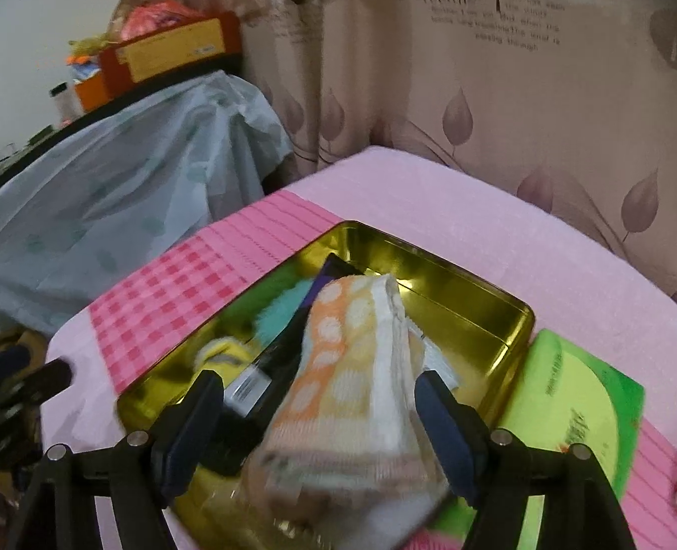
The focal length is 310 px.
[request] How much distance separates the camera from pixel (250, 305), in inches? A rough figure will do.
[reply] 8 in.
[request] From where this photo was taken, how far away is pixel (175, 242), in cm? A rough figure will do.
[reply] 69 cm.
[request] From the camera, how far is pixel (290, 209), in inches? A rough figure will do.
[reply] 15 in.
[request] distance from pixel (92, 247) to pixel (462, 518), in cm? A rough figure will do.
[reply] 82 cm.
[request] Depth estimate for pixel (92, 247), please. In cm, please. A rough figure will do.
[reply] 57 cm.
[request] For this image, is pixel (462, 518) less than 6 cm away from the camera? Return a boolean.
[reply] False
